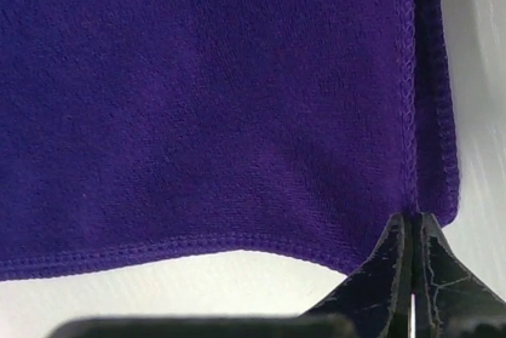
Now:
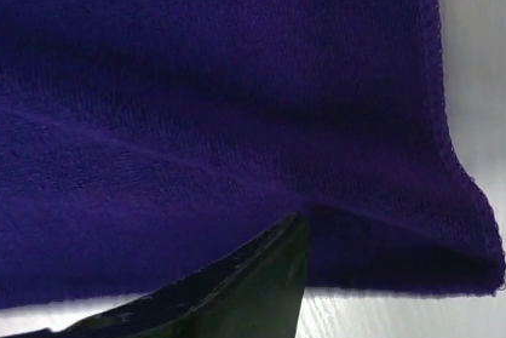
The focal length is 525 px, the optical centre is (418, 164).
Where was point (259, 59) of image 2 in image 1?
[331, 34]
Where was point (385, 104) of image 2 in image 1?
[436, 67]
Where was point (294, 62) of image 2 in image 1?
[359, 34]
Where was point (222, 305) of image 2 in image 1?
on the gripper
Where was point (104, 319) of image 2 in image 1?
on the gripper
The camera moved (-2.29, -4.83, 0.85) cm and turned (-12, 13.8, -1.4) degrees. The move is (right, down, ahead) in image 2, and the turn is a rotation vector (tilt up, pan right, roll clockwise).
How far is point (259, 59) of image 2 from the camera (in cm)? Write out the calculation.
Match in image 1: (331, 34)
Lens distortion: small
Without the rotation = (331, 34) rotated by (12, -13.8, 1.4) degrees = (184, -111)
Shift in y = -111 - 59 = -170 px
Pixels from centre = -111 - 164 = -275 px
Depth = (focal length * move down - pixels from centre * move ahead) / shift = (525 * (-4.83) - (-275) * 0.85) / (-170) = (-2535.75 - (-233.75)) / (-170) = -2302 / (-170) = 13.5 cm
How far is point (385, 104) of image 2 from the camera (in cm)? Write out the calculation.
Match in image 1: (436, 67)
Lens distortion: small
Without the rotation = (436, 67) rotated by (12, -13.8, 1.4) degrees = (309, -58)
Shift in y = -58 - 104 = -162 px
Pixels from centre = -58 - 164 = -222 px
Depth = (focal length * move down - pixels from centre * move ahead) / shift = (525 * (-4.83) - (-222) * 0.85) / (-162) = (-2535.75 - (-188.7)) / (-162) = -2347.05 / (-162) = 14.5 cm
